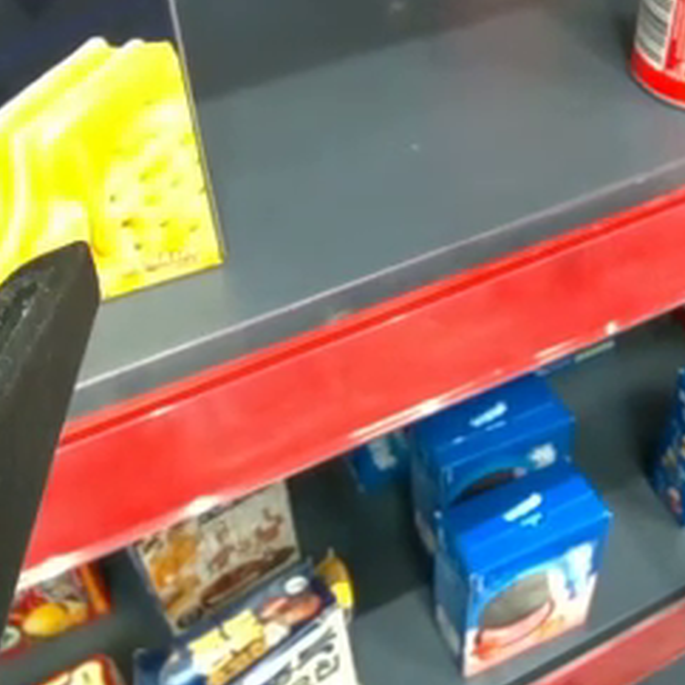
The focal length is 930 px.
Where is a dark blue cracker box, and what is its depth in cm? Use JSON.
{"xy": [516, 559], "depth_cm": 52.1}
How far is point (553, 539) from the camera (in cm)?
52.6
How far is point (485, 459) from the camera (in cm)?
56.1
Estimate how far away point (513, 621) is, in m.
0.563
